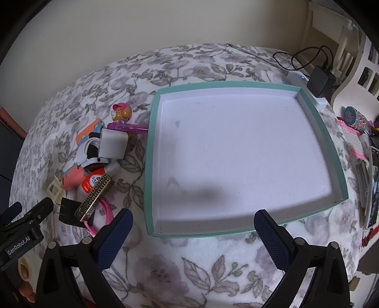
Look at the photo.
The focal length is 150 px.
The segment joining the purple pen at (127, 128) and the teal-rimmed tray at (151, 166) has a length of 3.1 inches.
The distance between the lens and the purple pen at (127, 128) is 8.0 inches.
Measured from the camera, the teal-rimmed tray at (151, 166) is 7.2 inches away.
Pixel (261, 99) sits 9.0 inches from the camera.
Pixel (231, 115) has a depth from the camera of 8.7 inches.
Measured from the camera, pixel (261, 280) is 5.0 inches away.
